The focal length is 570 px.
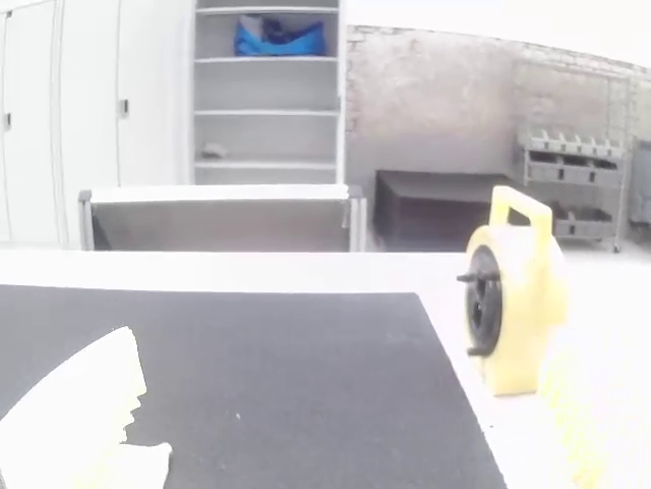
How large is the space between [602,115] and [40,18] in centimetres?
437.7

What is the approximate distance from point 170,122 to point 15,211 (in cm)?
141.5

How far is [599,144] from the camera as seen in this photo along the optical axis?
394.3 cm

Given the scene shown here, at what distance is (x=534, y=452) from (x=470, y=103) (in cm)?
371.7

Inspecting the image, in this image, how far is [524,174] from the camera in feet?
12.31

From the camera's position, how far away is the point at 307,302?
0.88 m

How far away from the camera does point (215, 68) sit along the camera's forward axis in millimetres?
3573

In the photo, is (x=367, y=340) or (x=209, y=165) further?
(x=209, y=165)

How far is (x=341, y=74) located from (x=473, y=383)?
2.74 metres

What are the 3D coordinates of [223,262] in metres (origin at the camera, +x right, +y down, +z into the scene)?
(-0.212, 0.014, 1.083)

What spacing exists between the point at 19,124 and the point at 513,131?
367.1 centimetres

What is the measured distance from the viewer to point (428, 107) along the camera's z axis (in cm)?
389.1

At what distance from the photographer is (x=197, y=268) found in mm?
1045

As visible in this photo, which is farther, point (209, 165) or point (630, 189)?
point (630, 189)

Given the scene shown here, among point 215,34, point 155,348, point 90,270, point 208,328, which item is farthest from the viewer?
point 215,34

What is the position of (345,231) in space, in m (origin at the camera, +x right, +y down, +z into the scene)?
(0.034, -0.063, 1.520)

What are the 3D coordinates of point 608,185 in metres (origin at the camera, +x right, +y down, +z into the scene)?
(2.184, -0.546, 3.919)

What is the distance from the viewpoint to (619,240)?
4092 mm

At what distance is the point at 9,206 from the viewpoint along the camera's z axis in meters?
3.52

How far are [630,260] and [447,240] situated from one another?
5.420 ft

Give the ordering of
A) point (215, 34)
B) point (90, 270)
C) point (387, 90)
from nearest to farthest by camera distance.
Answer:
point (90, 270)
point (215, 34)
point (387, 90)

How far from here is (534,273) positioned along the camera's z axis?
58.6cm
